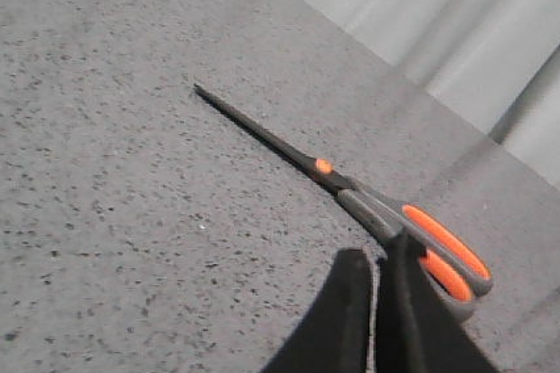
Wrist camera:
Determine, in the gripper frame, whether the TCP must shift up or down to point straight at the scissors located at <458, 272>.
Down
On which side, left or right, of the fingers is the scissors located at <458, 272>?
Right
